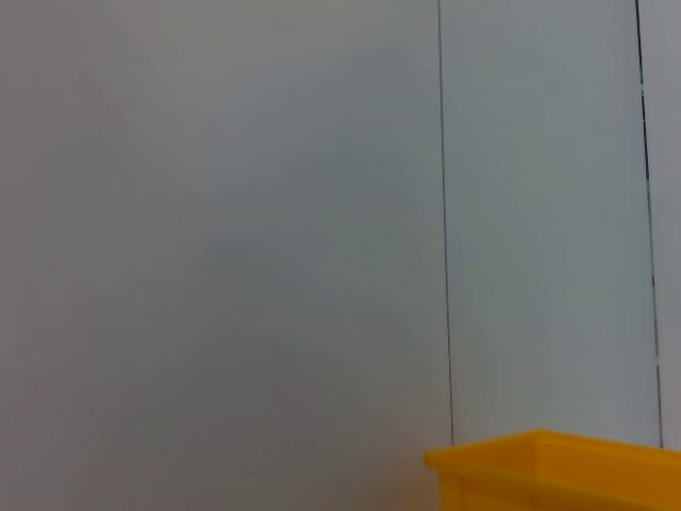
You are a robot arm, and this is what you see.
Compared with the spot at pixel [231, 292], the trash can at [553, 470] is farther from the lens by nine centimetres.
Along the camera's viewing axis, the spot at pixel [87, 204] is forty centimetres out.
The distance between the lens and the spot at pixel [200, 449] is forty-four centimetres.
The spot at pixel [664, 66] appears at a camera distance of eighty-six centimetres.
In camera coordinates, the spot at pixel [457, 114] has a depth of sixty-three centimetres.
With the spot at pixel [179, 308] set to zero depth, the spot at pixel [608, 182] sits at thirty-seven centimetres.
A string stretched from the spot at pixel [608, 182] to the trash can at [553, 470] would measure forty centimetres.
